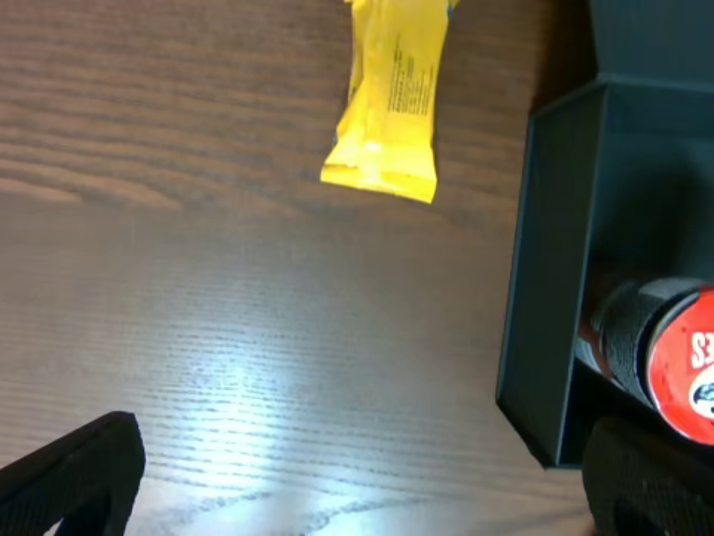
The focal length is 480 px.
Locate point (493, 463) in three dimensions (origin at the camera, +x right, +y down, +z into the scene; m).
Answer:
(0.089, 0.129, 0.315)

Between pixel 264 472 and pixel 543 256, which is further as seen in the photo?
pixel 264 472

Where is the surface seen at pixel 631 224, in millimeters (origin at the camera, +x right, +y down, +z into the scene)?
(170, -27, 296)

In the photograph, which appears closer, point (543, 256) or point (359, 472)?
point (543, 256)

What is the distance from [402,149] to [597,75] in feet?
0.33

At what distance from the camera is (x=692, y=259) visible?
0.30m

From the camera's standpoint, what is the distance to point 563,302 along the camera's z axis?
235 millimetres

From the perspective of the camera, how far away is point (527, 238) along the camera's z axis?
286 millimetres

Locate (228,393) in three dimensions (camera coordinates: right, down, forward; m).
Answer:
(-0.081, 0.080, 0.306)

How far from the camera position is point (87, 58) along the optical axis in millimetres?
279

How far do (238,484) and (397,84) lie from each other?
265mm

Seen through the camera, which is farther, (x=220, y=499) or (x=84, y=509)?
(x=220, y=499)

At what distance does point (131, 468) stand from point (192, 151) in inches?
8.97

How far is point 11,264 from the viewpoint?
0.961 feet

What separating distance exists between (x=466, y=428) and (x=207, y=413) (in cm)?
16.6

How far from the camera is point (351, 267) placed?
0.976 ft

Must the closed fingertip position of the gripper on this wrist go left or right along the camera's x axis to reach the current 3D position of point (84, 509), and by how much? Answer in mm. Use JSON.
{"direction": "left", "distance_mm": 46}

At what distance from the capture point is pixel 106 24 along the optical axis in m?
0.28

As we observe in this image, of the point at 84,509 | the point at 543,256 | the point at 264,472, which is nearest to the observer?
the point at 84,509

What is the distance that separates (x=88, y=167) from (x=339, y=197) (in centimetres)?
15.0

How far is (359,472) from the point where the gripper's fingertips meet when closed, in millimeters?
241

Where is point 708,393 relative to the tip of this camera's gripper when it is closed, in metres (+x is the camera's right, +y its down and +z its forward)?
(0.151, 0.020, 0.108)

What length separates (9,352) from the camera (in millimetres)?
300

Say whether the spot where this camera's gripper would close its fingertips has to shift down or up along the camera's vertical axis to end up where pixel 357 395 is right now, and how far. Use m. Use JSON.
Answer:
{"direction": "down", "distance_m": 0.047}

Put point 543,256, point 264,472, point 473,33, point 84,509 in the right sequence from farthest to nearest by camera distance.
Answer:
point 264,472 > point 473,33 > point 543,256 > point 84,509

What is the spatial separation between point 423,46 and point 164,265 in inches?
7.68

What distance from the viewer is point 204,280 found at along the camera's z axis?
29.7 centimetres
